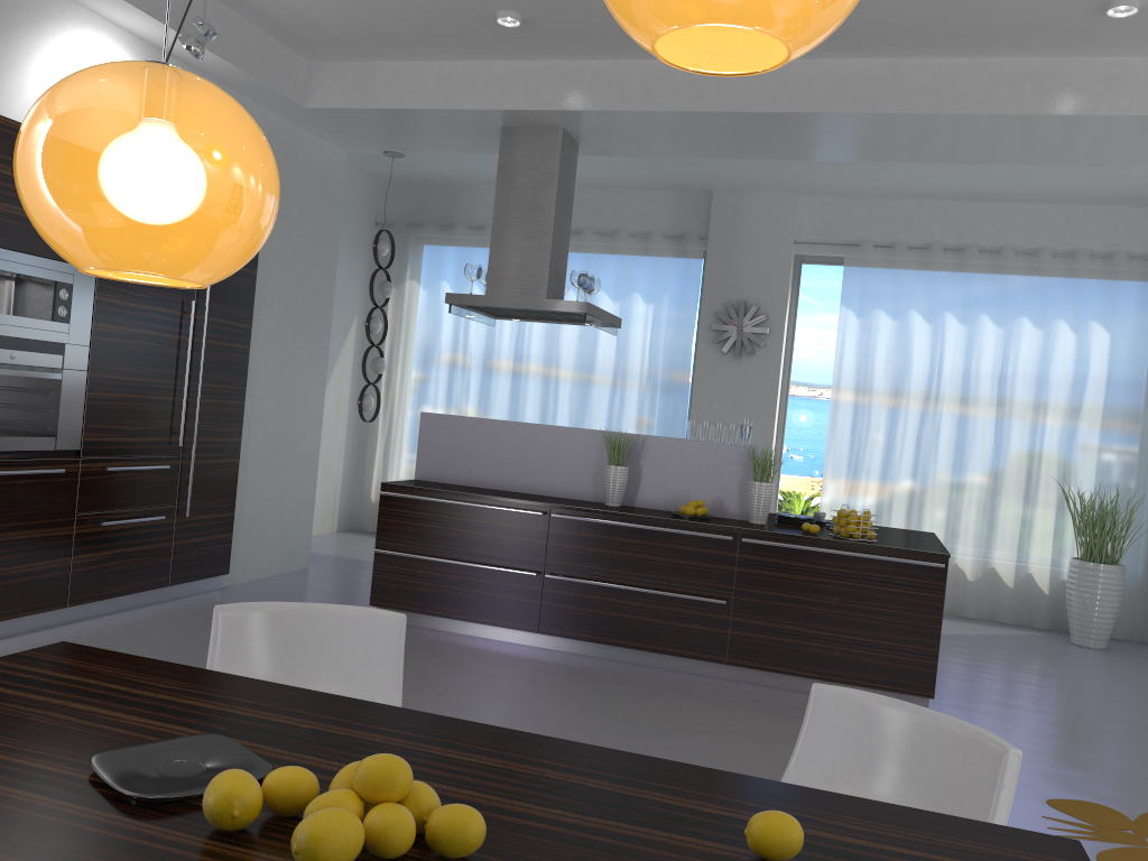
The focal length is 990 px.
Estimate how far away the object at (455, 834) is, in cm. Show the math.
Edge pixels: (425, 830), (486, 830)
Physical size ≈ 8.2 cm
Apparent size = 486 − 425 = 61 px
Depth = focal length × physical size / apparent size = 990 × 8.2 / 61 = 133.1 cm
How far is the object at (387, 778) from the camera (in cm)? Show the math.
Edge pixels: (354, 778), (413, 778)
Physical size ≈ 8.2 cm
Apparent size = 413 − 354 = 59 px
Depth = focal length × physical size / apparent size = 990 × 8.2 / 59 = 137.6 cm
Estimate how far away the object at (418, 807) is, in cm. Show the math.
Edge pixels: (414, 780), (419, 836)
Physical size ≈ 8.0 cm
Apparent size = √((419 − 414)² + (836 − 780)²) = 56 px
Depth = focal length × physical size / apparent size = 990 × 8.0 / 56 = 141.4 cm
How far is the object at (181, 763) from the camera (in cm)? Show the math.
Edge pixels: (105, 781), (257, 755)
Physical size ≈ 23.7 cm
Apparent size = √((257 − 105)² + (781 − 755)²) = 154 px
Depth = focal length × physical size / apparent size = 990 × 23.7 / 154 = 152.4 cm
